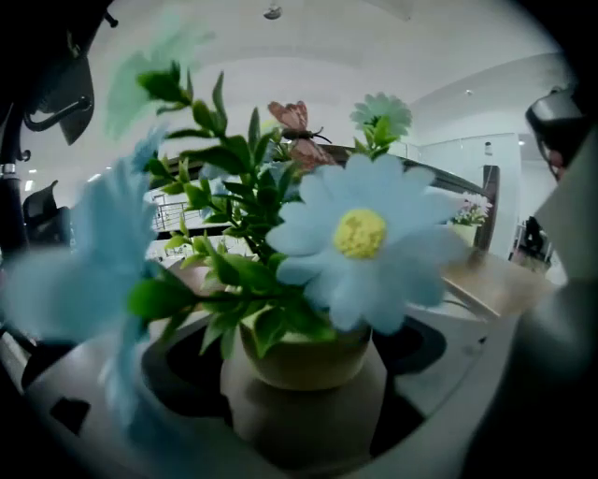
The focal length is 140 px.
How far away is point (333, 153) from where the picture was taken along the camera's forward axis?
366 mm
